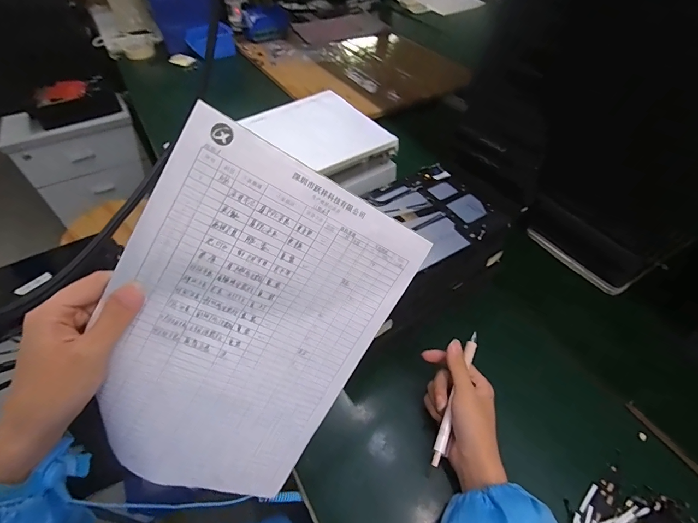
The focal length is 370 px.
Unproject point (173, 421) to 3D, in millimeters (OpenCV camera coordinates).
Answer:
(-144, 131, 301)

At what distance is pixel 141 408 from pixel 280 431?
118mm

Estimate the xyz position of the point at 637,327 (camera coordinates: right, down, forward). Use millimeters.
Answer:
(366, 83, 464)

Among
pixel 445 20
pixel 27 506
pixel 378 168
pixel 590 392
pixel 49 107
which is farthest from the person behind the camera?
pixel 445 20

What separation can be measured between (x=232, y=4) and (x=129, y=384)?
1.460 metres

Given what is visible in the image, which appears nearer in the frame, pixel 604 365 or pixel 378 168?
pixel 604 365

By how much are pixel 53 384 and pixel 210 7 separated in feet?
4.439

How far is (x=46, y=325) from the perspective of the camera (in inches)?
9.48

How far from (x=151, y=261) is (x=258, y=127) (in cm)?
42.3

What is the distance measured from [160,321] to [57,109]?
4.739 ft

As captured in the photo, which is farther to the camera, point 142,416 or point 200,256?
point 142,416

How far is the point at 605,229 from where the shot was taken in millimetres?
530

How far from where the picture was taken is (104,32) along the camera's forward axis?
1.314 meters

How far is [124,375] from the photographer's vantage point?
280 mm

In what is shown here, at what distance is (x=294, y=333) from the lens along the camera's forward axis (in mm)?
314

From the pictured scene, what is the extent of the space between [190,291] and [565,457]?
0.419 m

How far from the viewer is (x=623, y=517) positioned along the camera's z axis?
353 mm

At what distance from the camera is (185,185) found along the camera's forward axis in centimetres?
23.8

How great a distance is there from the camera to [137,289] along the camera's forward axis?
0.843 feet

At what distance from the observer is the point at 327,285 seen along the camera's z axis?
304 mm

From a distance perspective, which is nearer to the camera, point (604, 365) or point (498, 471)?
point (498, 471)

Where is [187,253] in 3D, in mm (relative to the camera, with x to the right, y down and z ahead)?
(-113, -6, 257)

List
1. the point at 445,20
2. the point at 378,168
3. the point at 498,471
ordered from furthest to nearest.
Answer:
the point at 445,20, the point at 378,168, the point at 498,471
